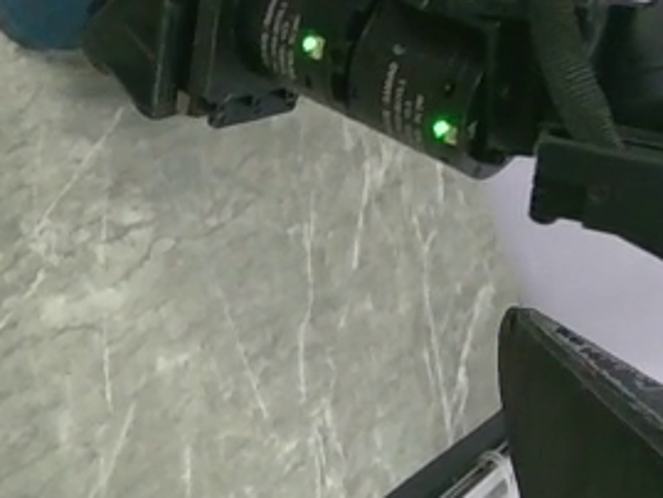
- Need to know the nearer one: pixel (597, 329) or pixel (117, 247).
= pixel (117, 247)
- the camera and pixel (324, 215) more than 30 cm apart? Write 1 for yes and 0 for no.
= 1
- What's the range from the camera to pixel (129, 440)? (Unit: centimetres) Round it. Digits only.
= 47
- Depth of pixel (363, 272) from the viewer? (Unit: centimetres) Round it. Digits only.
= 64
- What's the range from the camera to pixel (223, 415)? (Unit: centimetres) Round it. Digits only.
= 52
